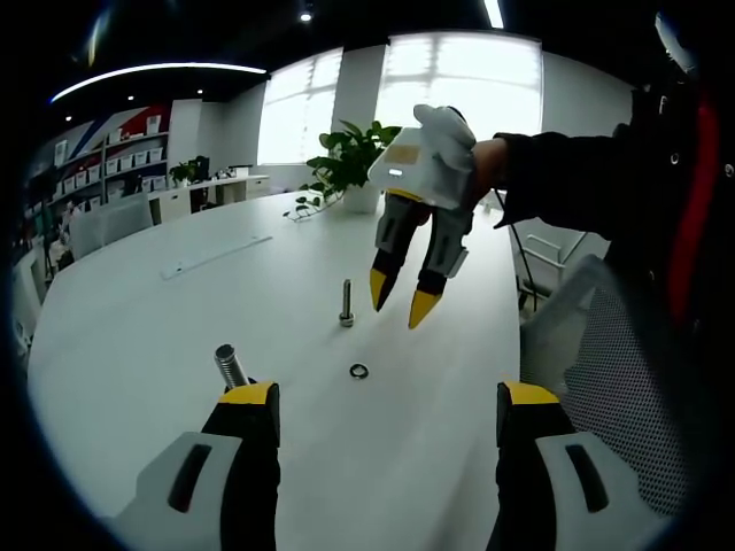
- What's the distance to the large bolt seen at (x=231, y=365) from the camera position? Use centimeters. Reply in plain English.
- In camera coordinates, the large bolt seen at (x=231, y=365) has a depth of 14.4 centimeters.
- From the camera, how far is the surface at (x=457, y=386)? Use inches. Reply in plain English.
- The range from the camera to the surface at (x=457, y=386) is 9.0 inches.
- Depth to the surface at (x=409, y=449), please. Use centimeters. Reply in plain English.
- The surface at (x=409, y=449) sits 16.2 centimeters from the camera.
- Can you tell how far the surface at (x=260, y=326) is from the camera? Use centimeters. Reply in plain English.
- The z-distance from the camera to the surface at (x=260, y=326) is 27.3 centimeters.
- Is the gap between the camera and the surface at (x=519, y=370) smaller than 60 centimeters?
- yep
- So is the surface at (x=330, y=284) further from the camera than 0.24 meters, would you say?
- yep
